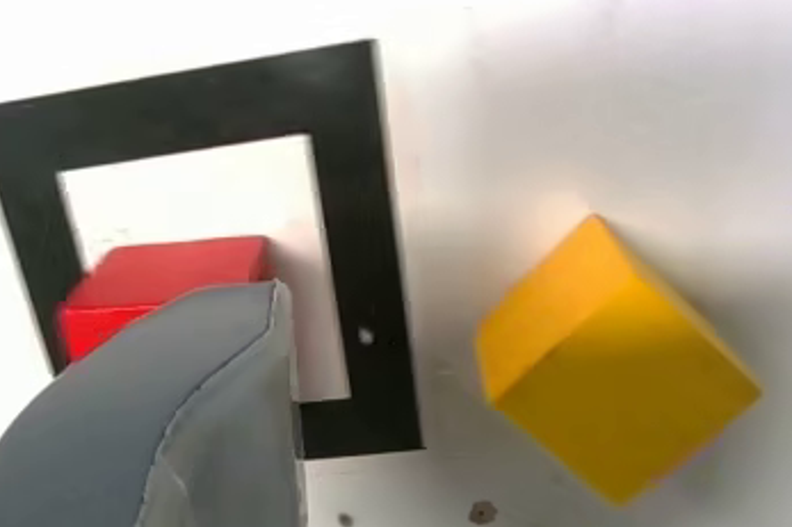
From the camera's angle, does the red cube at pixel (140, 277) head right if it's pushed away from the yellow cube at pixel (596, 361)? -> No
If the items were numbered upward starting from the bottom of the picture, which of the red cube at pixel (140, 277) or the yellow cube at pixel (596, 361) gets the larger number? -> The red cube
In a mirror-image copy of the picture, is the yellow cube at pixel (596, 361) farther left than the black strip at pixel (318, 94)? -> Yes
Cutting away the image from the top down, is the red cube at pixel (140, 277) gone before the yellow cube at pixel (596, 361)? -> Yes
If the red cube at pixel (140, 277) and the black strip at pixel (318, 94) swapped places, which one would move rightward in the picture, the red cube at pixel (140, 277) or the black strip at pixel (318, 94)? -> The red cube
